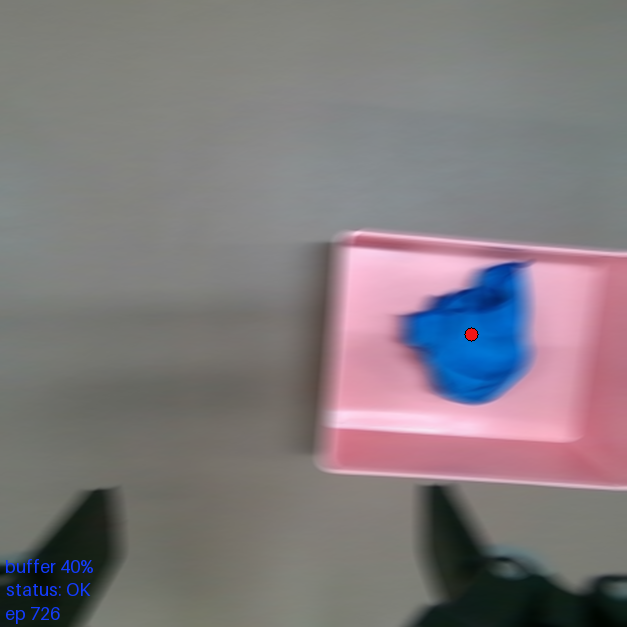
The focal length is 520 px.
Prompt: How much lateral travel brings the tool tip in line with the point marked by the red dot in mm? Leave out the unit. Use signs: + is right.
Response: +196

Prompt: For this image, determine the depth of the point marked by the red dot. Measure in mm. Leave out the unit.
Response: 560

